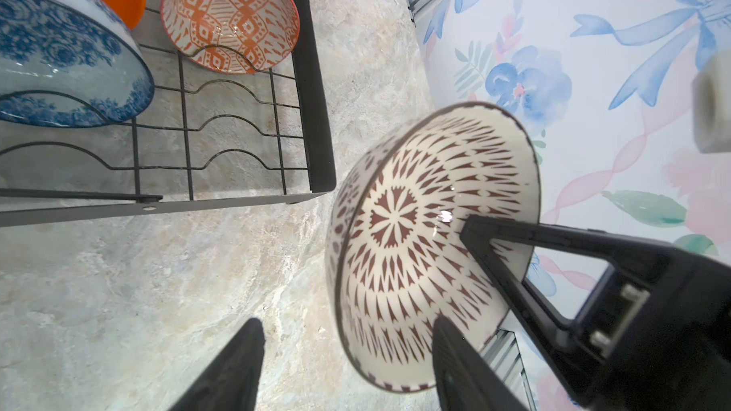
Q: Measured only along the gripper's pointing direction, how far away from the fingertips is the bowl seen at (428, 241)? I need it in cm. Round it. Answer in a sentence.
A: The approach depth from the fingertips to the bowl seen at (428, 241) is about 7 cm.
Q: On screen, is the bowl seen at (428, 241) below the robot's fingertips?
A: No.
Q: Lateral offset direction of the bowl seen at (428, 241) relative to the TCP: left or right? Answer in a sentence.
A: With respect to the fingers, the bowl seen at (428, 241) is located on the right.
